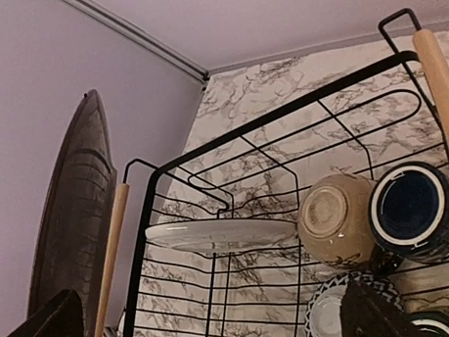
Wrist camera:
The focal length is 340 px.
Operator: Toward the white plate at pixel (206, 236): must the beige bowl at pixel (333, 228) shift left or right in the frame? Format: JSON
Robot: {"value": "left"}
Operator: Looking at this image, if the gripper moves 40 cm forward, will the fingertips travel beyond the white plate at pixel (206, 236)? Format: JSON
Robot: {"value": true}
